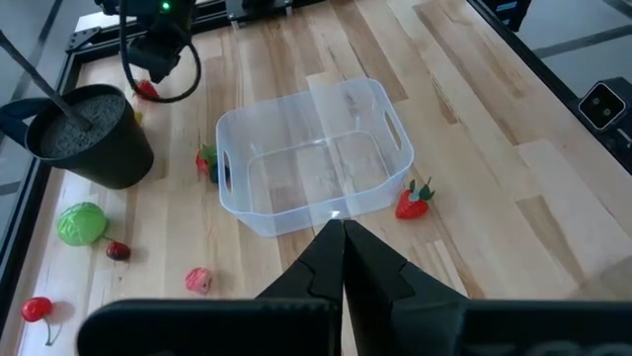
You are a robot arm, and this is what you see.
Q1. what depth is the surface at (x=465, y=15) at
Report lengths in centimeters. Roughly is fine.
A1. Approximately 53 cm.

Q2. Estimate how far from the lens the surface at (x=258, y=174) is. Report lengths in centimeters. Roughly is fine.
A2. The depth is 41 cm.

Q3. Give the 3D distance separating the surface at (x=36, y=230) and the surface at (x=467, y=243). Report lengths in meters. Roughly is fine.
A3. Estimated: 0.53 m.

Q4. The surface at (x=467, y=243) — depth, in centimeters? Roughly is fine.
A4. It's 33 cm away.

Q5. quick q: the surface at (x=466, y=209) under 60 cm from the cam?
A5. yes

